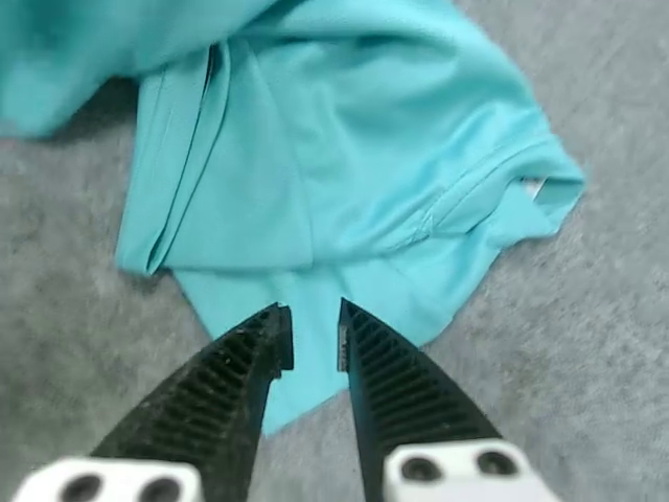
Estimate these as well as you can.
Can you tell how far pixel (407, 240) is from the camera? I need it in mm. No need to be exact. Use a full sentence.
In camera coordinates, pixel (407, 240) has a depth of 219 millimeters.
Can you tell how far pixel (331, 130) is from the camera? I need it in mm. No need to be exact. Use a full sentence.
In camera coordinates, pixel (331, 130) has a depth of 212 millimeters.
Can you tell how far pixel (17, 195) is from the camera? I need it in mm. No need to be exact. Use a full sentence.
In camera coordinates, pixel (17, 195) has a depth of 194 millimeters.
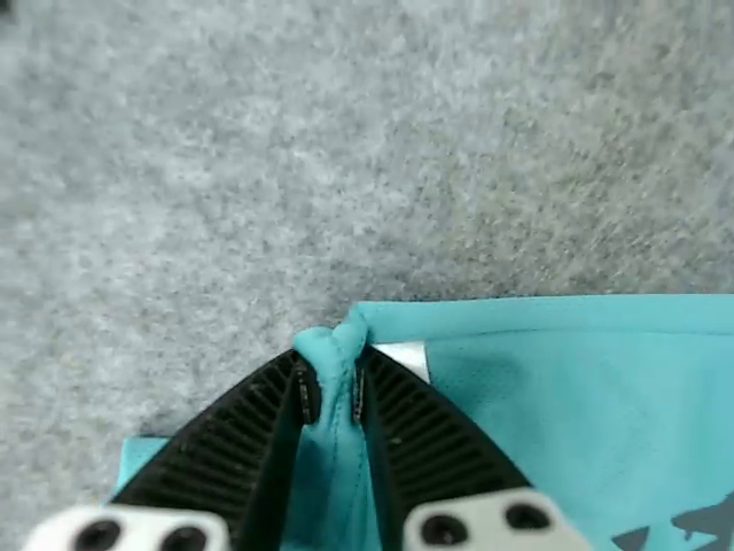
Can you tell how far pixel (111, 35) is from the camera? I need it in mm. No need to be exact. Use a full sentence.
In camera coordinates, pixel (111, 35) has a depth of 111 millimeters.
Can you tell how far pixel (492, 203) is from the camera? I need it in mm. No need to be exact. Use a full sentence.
In camera coordinates, pixel (492, 203) has a depth of 126 millimeters.
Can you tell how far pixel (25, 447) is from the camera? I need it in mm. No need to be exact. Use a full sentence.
In camera coordinates, pixel (25, 447) has a depth of 132 millimeters.
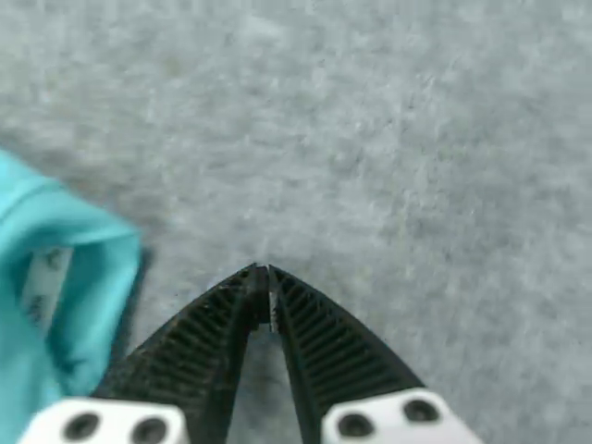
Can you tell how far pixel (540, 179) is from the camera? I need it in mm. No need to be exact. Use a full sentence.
In camera coordinates, pixel (540, 179) has a depth of 172 millimeters.
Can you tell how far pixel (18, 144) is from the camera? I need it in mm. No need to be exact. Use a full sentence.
In camera coordinates, pixel (18, 144) has a depth of 146 millimeters.
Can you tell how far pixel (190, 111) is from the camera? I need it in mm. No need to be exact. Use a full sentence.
In camera coordinates, pixel (190, 111) has a depth of 156 millimeters.
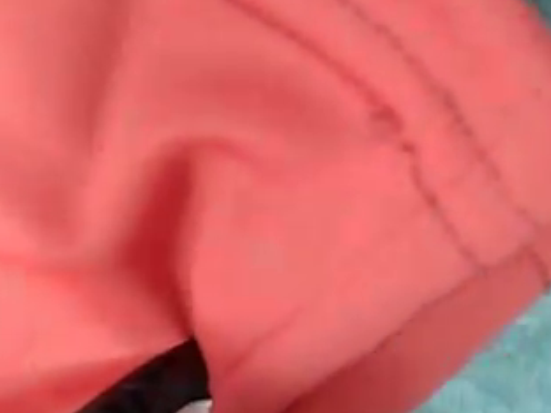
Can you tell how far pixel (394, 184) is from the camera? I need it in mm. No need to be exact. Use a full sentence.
In camera coordinates, pixel (394, 184) has a depth of 107 millimeters.
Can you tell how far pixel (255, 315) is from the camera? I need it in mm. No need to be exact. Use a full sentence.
In camera coordinates, pixel (255, 315) has a depth of 115 millimeters.
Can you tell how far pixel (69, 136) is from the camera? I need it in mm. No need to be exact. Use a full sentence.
In camera coordinates, pixel (69, 136) has a depth of 113 millimeters.
